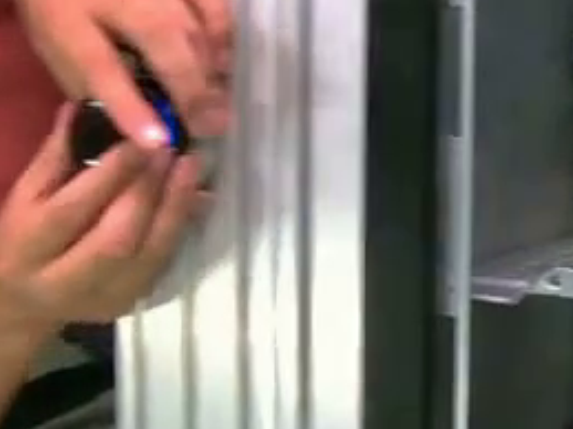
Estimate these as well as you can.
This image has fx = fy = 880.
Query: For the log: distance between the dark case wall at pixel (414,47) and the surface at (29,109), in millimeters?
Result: 550 mm
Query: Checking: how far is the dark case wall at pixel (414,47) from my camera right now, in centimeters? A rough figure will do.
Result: 21 cm
